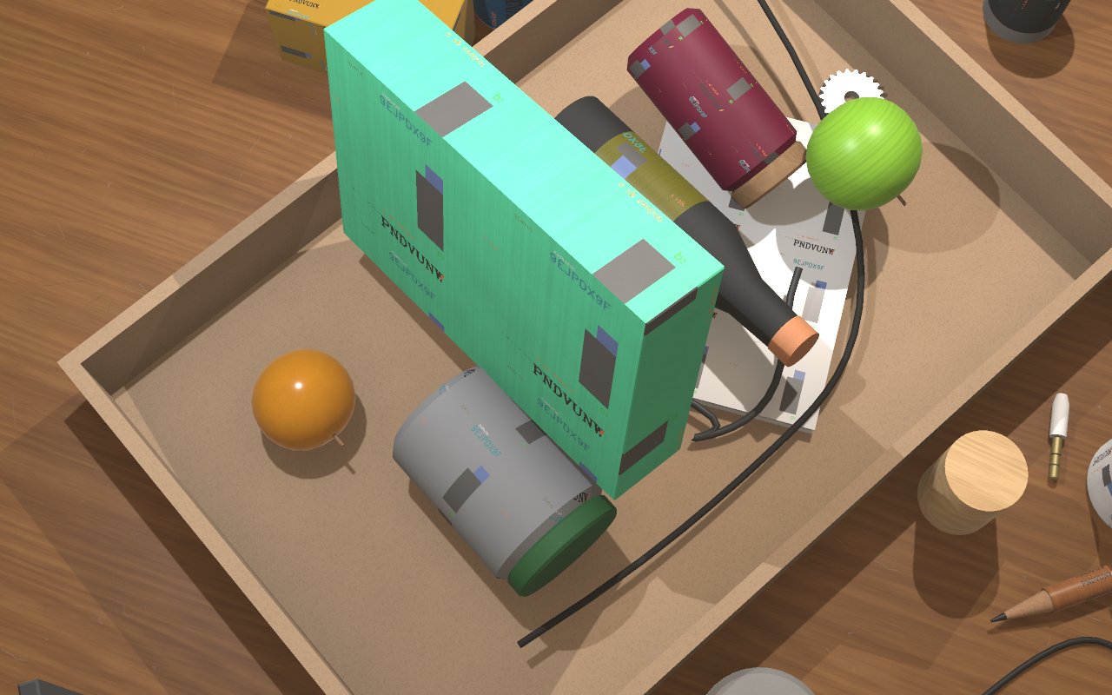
Operator: What depth does the camera see the cylinder at [972, 482] at? Tell me briefly.
Robot: About 94.7 centimetres.
Operator: how far away is the jar at [501, 481] from the camera in this shot
Tell me briefly.
Robot: 92.7 centimetres, roughly.
Operator: Is the box at [519, 241] less than 60 centimetres from the camera?
Robot: Nope
Operator: Depth of point [8, 293] from the viewer? Tell me briefly.
Robot: Estimated at 106.1 centimetres.
Operator: Is point [336, 409] nearer the camera than point [798, 9] is?
Robot: Yep
Operator: What's the distance to point [118, 388] from the camera position? Tell me briefly.
Robot: About 103.5 centimetres.
Operator: Depth reading at point [718, 451]? Tell me briefly.
Robot: It's about 102.6 centimetres away.
Operator: What distance separates point [709, 344] from the camera? Tell me briefly.
Robot: That's 103.9 centimetres.
